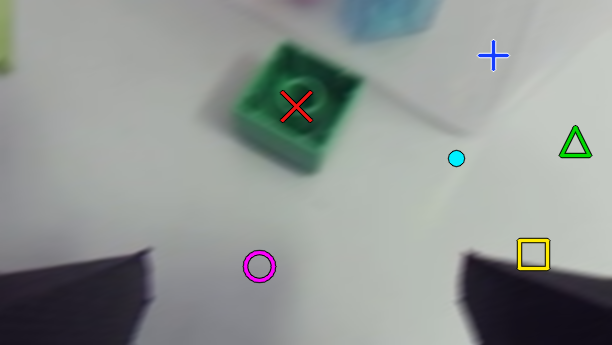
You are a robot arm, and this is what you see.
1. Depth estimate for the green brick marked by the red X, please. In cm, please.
About 17.8 cm
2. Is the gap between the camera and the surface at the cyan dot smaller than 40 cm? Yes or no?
Yes
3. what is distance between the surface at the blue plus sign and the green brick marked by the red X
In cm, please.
About 7.4 cm
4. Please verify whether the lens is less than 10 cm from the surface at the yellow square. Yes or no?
No
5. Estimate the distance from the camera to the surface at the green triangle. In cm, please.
About 19.6 cm
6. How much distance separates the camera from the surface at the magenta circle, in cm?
About 16.9 cm
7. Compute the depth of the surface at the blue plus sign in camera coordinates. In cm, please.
About 18.2 cm
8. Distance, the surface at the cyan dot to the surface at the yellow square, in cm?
About 4.5 cm
